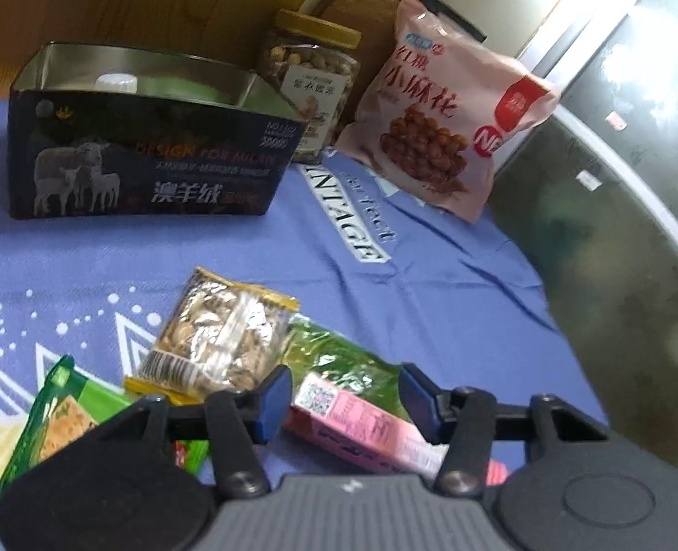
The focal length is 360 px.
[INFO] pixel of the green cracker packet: (65, 417)
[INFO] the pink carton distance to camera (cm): 14.5
